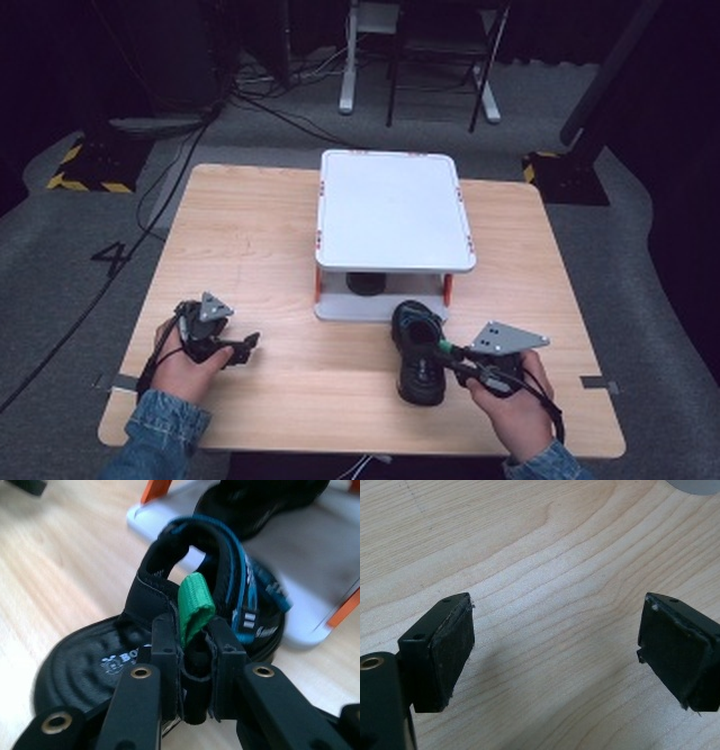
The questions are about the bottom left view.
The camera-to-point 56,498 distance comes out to 31.1 cm.
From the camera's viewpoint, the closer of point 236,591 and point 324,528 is point 236,591.
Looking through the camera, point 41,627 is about 20.1 cm away.
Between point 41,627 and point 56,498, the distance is 20.3 cm.
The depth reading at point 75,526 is 28.0 cm.
